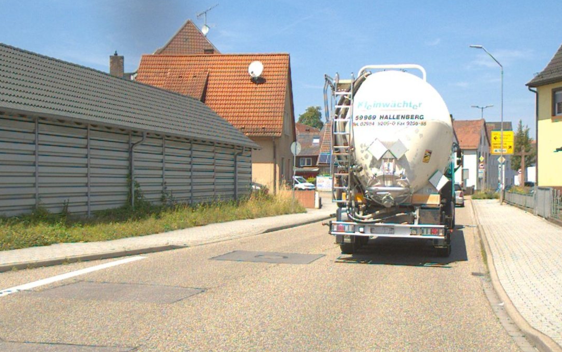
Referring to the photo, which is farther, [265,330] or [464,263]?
[464,263]

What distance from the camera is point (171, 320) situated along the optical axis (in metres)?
9.62

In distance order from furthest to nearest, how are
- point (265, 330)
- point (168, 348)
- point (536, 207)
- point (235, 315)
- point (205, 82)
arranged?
1. point (205, 82)
2. point (536, 207)
3. point (235, 315)
4. point (265, 330)
5. point (168, 348)

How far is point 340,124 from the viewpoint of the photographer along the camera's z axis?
661 inches

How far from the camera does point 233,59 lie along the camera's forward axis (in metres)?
53.3

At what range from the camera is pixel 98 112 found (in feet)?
80.0

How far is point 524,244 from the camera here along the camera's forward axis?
2062cm

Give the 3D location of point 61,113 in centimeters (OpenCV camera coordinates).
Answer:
(-561, -153, 2172)

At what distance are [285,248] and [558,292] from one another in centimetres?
903

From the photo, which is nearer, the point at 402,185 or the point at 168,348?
the point at 168,348

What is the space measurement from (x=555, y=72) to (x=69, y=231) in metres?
33.7

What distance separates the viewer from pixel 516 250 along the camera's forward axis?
19.2 metres

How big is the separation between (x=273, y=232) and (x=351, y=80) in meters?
10.6

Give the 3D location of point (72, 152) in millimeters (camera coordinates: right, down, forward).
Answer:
(-5522, -595, 22463)

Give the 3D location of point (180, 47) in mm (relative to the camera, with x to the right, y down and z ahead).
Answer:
(-7502, -9173, 63600)

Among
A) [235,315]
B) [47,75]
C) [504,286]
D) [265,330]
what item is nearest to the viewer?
[265,330]

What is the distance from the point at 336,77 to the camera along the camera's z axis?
56.6 ft

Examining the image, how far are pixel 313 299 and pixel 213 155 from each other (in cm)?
2254

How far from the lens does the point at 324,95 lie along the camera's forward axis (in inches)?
655

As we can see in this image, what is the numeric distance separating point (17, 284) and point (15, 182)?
7635 mm

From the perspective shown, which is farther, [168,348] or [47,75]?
[47,75]

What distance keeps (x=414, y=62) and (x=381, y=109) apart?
1.24 metres

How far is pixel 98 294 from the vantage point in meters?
11.7
